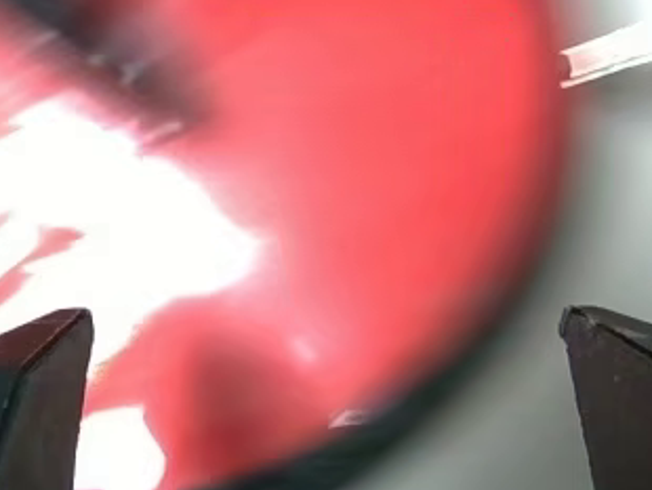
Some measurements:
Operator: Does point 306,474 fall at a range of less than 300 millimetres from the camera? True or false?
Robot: true
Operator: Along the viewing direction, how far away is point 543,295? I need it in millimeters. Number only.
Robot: 187
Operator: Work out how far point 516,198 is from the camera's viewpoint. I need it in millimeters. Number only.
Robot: 186
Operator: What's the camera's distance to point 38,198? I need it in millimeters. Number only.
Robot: 175
